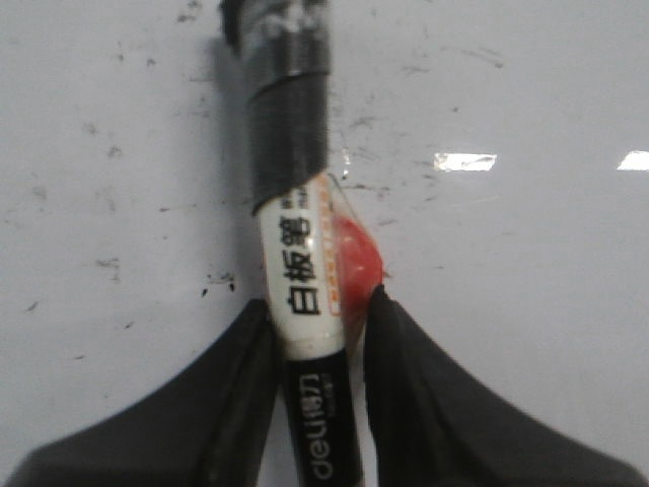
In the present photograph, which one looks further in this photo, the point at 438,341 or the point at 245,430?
the point at 438,341

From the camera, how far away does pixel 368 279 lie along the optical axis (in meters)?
0.125

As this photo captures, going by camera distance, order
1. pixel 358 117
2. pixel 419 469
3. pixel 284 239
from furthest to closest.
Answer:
pixel 358 117, pixel 284 239, pixel 419 469

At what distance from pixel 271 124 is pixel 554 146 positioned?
79 millimetres

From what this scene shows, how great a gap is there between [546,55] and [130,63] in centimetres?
10.7

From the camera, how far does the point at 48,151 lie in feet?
0.404

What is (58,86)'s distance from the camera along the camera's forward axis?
123mm

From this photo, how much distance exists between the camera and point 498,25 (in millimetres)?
131

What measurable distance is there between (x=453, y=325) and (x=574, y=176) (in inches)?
2.03

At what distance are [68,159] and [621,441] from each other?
6.47 inches

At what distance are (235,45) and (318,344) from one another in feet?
0.230

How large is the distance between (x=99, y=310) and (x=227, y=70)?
68 mm

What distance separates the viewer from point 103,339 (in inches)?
4.93

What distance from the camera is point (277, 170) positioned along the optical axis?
10.0cm

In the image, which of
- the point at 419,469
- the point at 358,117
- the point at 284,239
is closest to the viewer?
the point at 419,469

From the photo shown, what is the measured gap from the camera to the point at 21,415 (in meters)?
0.124

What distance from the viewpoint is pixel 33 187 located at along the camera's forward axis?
0.123 metres

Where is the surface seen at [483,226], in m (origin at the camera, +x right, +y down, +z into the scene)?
(0.042, 0.002, 0.133)

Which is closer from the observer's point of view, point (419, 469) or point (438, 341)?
point (419, 469)

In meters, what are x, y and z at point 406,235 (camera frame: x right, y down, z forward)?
(0.021, 0.004, 0.131)

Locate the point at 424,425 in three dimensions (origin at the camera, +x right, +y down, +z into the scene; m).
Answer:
(0.015, 0.030, 0.074)

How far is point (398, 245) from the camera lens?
0.429ft

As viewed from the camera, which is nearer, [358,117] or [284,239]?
[284,239]
